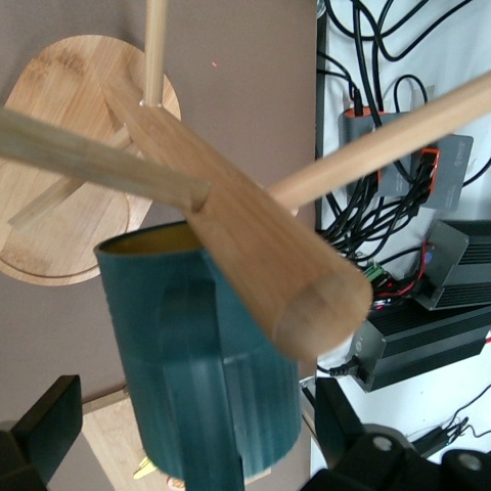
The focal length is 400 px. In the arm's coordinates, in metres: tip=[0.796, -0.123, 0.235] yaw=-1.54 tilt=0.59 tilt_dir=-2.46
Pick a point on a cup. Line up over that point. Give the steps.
Cup: at (199, 358)
Going straight down, the gripper lands at: (112, 198)
Offset right in the picture ~ -0.006 m (measured in the arm's xy plane; from this camera angle, the point appears right of the landing spot)
Offset up in the picture ~ 0.052 m (measured in the arm's xy plane; from this camera angle, the point appears below the landing spot)
Picture right, in the arm's axes = (cos(yaw), sin(yaw)) = (cos(-1.54), sin(-1.54)) = (0.031, -1.000)
Picture up, in the arm's axes = (-sin(yaw), cos(yaw)) = (1.000, 0.031)
Move = offset right * picture right + offset up * picture up = -0.006 * (0.031, -1.000) + 0.052 * (1.000, 0.031) = (0.052, 0.008) m
Goal = tip + move = (0.796, -0.123) + (0.052, 0.008) = (0.848, -0.115) m
Distance to move = sqrt(0.052**2 + 0.008**2) = 0.053 m
Lined up to begin with (within 0.02 m)? 0.053 >= 0.02, so no
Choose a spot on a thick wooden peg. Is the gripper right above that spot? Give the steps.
Thick wooden peg: at (246, 246)
Going straight down, the gripper lands at: (112, 198)
Offset right in the picture ~ 0.006 m
Offset up in the picture ~ 0.090 m (measured in the arm's xy plane; from this camera angle, the point appears below the landing spot)
Picture right, in the arm's axes = (cos(yaw), sin(yaw)) = (cos(-1.54), sin(-1.54)) = (0.031, -1.000)
Picture up, in the arm's axes = (-sin(yaw), cos(yaw)) = (1.000, 0.031)
Move = offset right * picture right + offset up * picture up = 0.006 * (0.031, -1.000) + 0.090 * (1.000, 0.031) = (0.090, -0.003) m
Goal = tip + move = (0.796, -0.123) + (0.090, -0.003) = (0.886, -0.126) m
Distance to move = sqrt(0.090**2 + (-0.003)**2) = 0.090 m
Lined up (within 0.02 m)? 0.090 >= 0.02, so no
